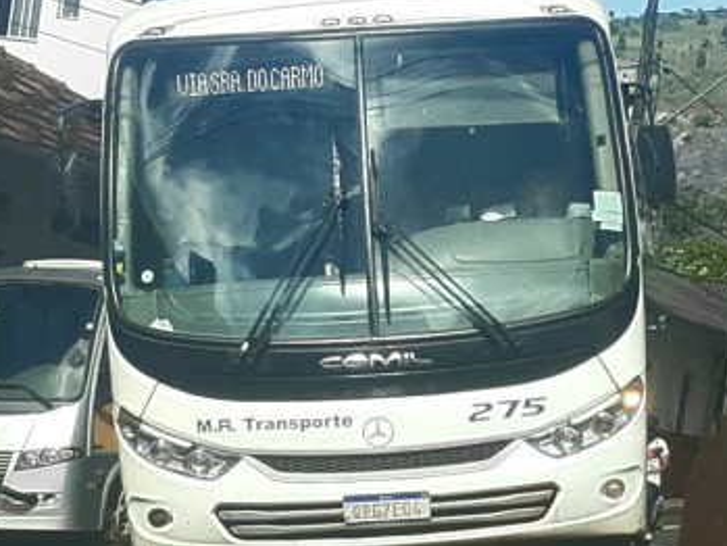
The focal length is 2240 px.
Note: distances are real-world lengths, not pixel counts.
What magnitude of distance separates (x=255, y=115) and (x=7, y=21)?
50410mm

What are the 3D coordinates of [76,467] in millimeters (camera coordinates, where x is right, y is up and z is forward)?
(-2414, -1637, 18954)

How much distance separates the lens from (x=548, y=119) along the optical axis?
10679 millimetres

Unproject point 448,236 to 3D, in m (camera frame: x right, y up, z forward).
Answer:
(0.40, 0.17, 10.49)

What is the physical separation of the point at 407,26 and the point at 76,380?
29.7 feet

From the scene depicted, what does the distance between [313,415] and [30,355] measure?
9.66 m

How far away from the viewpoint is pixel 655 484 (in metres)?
21.0

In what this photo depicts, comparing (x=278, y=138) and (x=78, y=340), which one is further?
(x=78, y=340)

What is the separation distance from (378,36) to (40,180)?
15429 mm

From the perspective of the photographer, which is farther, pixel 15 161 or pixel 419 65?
pixel 15 161

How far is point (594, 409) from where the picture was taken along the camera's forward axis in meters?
10.1

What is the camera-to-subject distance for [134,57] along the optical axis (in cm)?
1102

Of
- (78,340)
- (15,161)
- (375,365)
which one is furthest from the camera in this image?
(15,161)

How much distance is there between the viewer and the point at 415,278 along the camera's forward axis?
34.1ft

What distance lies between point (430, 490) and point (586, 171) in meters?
1.75

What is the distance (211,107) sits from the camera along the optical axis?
35.6 feet

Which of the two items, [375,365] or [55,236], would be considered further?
[55,236]

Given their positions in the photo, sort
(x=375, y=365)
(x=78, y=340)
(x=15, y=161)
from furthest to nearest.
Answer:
1. (x=15, y=161)
2. (x=78, y=340)
3. (x=375, y=365)

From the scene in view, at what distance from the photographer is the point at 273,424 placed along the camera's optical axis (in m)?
10.1

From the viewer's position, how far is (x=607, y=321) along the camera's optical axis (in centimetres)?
1028

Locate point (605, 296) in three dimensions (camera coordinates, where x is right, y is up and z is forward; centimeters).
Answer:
(112, -11, 1035)

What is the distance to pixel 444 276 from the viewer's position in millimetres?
10392

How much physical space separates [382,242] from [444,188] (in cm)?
40
